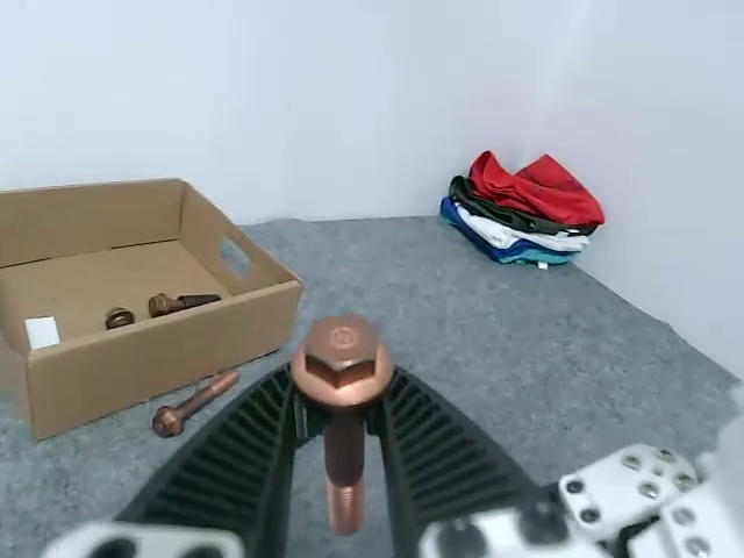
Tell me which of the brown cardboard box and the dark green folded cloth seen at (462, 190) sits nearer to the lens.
The brown cardboard box
